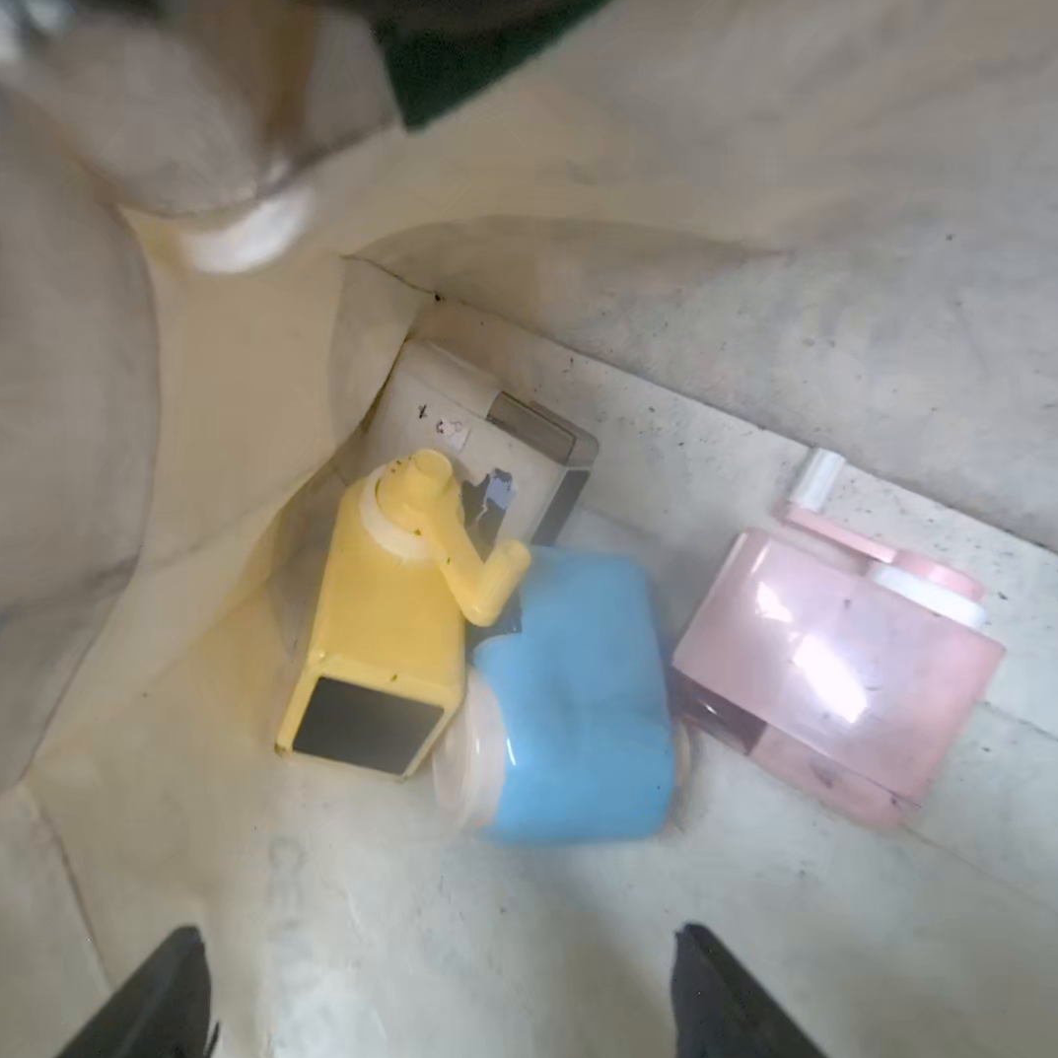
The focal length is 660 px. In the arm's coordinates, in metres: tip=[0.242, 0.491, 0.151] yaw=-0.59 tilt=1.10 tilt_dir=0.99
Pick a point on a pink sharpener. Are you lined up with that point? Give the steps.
Pink sharpener: pixel (837, 660)
Where the gripper would land if lowered straight down: (441, 1040)
Error right in the image ≈ 0.118 m
Error up in the image ≈ 0.088 m
Image right, in the arm's axes = (cos(yaw), sin(yaw)) = (cos(-0.59), sin(-0.59)) = (0.831, -0.556)
Image up, in the arm's axes = (-sin(yaw), cos(yaw)) = (0.556, 0.831)
Move = error right · image right + error up · image up = 0.118 · (0.831, -0.556) + 0.088 · (0.556, 0.831) = (0.147, 0.008) m
Target = tip + move = (0.242, 0.491) + (0.147, 0.008) = (0.389, 0.499) m
Length of the move = √(0.147² + 0.008²) = 0.147 m
Lined up (within 0.02 m)? 0.147 ≥ 0.02, so no
